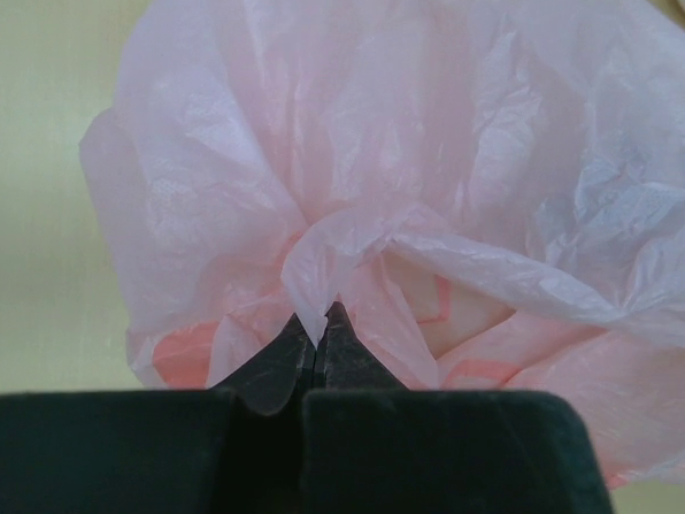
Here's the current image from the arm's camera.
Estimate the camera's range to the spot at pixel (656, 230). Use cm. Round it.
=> around 25 centimetres
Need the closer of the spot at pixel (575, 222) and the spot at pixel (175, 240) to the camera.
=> the spot at pixel (175, 240)
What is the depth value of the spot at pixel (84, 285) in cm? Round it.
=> around 22 centimetres
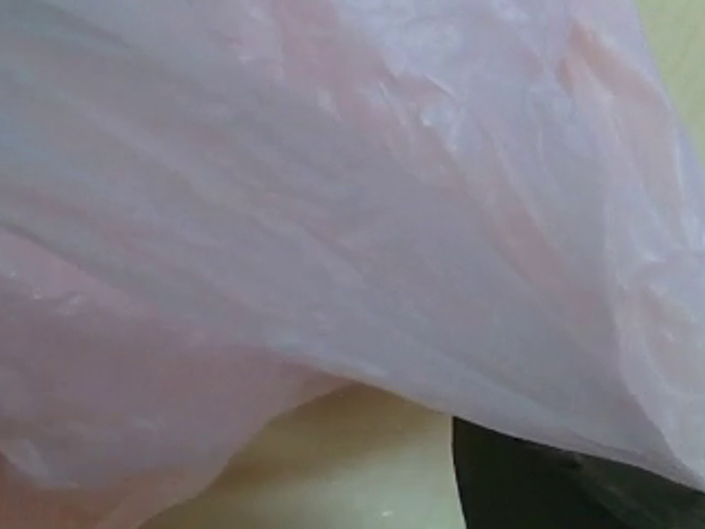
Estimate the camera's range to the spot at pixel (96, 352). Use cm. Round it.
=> around 14 centimetres
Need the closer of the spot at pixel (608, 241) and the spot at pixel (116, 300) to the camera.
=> the spot at pixel (116, 300)
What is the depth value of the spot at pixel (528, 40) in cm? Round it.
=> around 15 centimetres
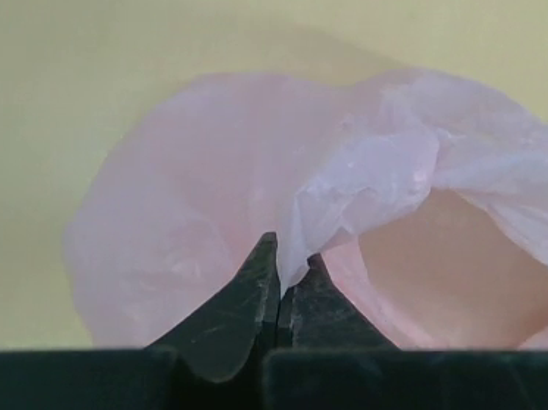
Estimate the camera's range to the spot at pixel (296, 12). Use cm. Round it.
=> around 39 centimetres
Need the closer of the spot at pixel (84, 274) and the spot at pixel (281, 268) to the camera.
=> the spot at pixel (281, 268)
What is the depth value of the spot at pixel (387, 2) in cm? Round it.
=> around 39 centimetres
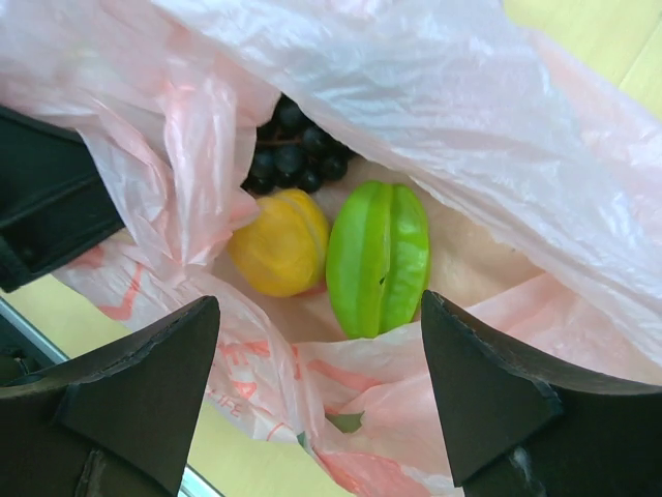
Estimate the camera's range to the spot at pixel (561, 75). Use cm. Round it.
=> around 22 centimetres
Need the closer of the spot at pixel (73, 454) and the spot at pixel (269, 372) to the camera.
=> the spot at pixel (73, 454)
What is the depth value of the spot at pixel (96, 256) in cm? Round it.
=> around 18 centimetres
